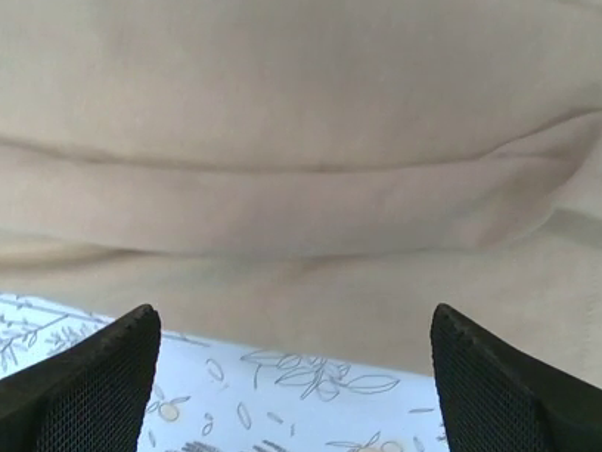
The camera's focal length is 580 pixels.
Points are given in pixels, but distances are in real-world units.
Measured point to point, pixel (517, 235) and pixel (154, 164) are 0.133 m apart.
From the camera's viewpoint, the closer of pixel (282, 43) and pixel (543, 403) is pixel (543, 403).
Taking depth into account, pixel (390, 33) and pixel (543, 403) are 0.137 m apart.
As far as I can tell, pixel (517, 235) is 0.200 m from the camera.
The camera's distance to pixel (15, 115) comes out to 0.222 m.
